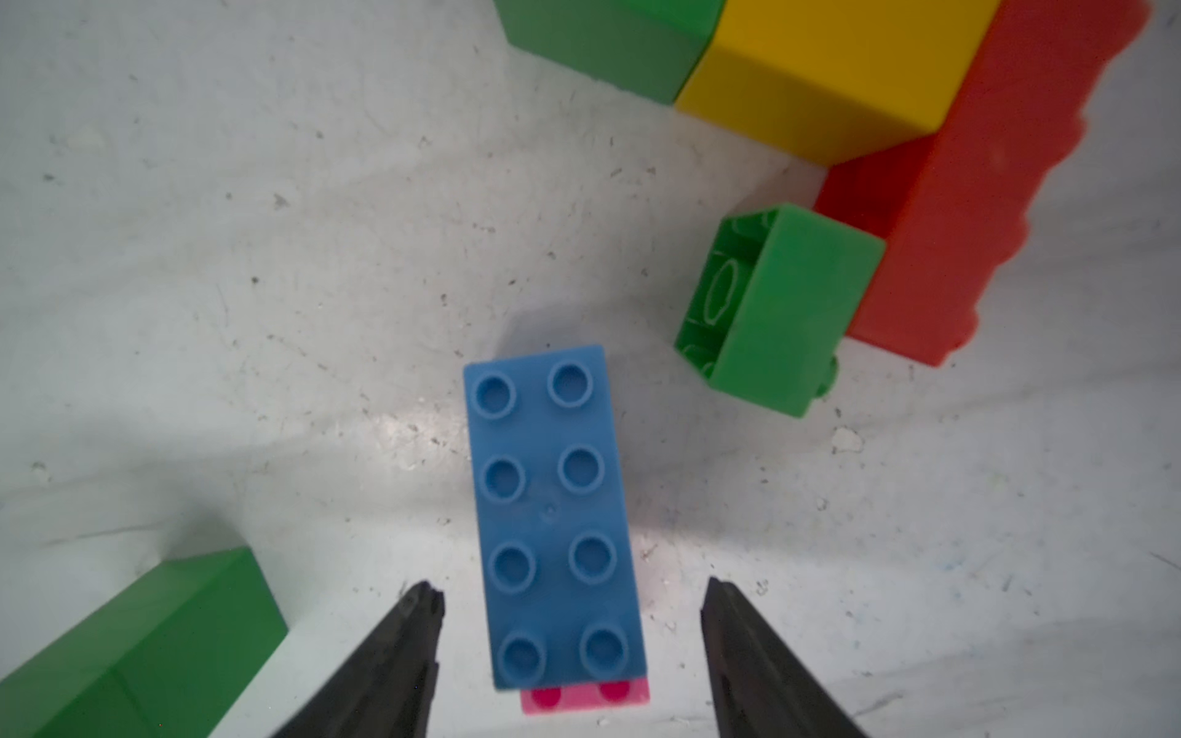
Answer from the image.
Numbering them 1 and 2 from the right in this photo, which gets number 1, the green cube located at 789,265 or the blue brick located at 555,547?
Answer:
the green cube
To swap the places of the blue brick located at 555,547 and the green cube located at 789,265, which way in the image must the green cube located at 789,265 move, left or right?
Answer:
left
